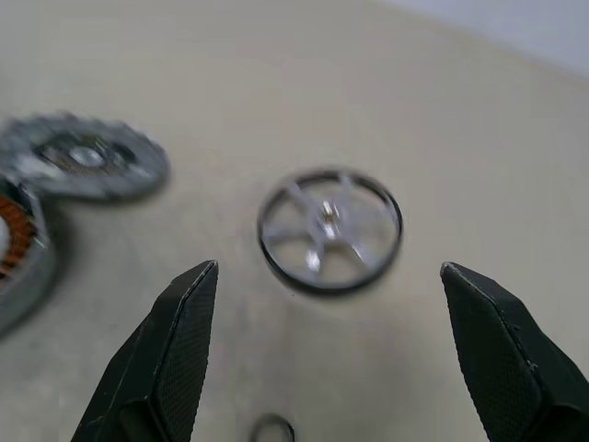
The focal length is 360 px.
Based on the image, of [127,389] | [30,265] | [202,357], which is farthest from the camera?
[30,265]

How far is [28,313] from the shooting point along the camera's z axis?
16.5cm

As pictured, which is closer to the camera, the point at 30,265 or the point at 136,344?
the point at 136,344

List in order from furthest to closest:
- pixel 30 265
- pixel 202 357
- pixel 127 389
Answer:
pixel 30 265
pixel 202 357
pixel 127 389

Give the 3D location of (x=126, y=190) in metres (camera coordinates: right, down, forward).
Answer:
(-0.093, -0.017, 0.207)

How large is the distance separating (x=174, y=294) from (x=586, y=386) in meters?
0.080

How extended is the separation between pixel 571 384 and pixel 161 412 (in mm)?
70

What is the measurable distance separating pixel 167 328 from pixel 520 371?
67 mm

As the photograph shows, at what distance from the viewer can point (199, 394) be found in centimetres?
8.2

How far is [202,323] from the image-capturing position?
88 millimetres

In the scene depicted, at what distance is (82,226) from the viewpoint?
19.7 centimetres

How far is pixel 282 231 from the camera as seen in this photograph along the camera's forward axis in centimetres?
19.8

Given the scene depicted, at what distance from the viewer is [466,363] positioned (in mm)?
88

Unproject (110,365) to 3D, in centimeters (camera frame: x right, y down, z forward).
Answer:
(-3.2, 2.6, 6.5)

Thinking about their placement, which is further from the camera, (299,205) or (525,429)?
(299,205)

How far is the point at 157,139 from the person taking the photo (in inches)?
9.28

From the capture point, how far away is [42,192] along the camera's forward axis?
197 millimetres

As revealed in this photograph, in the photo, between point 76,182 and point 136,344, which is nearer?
point 136,344

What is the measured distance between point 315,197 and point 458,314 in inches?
4.97

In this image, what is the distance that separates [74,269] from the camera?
0.179 metres

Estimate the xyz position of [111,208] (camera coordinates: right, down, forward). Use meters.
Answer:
(-0.102, -0.007, 0.207)

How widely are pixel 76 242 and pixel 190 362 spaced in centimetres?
14.5

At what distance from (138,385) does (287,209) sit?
151mm
